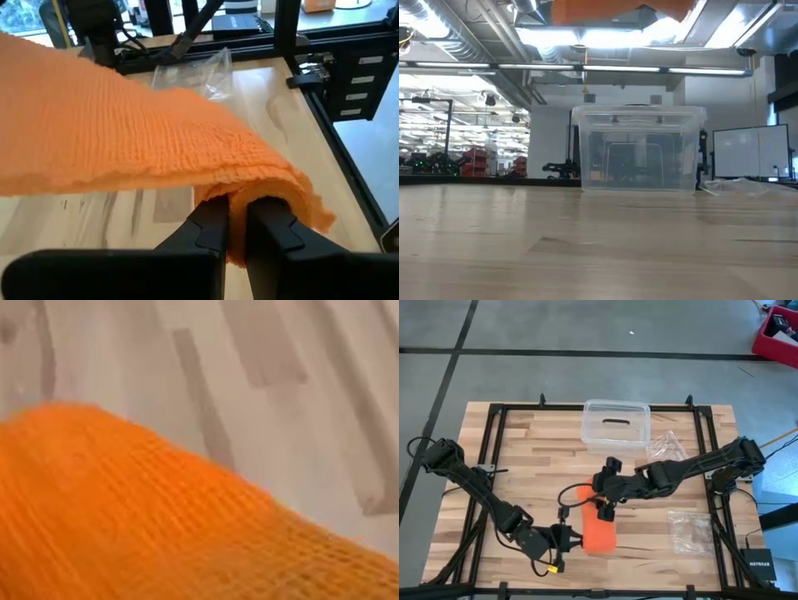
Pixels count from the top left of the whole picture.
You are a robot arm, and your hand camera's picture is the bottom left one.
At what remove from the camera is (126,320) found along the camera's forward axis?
0.43 m

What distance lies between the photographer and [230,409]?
41.1cm

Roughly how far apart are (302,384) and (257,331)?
5.2 centimetres

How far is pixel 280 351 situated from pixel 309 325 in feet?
0.12

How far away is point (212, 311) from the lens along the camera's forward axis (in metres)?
0.45

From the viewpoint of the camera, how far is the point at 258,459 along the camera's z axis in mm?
398

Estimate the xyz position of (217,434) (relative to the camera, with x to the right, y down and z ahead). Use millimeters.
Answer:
(10, -10, 399)

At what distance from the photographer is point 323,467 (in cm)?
40.8

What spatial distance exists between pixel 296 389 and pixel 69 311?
171 mm

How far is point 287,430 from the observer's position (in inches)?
16.31

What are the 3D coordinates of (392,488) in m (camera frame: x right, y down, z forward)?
(0.121, 0.025, 0.413)

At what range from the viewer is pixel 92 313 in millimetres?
423

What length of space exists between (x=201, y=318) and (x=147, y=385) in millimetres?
76

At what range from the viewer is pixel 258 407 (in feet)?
1.37
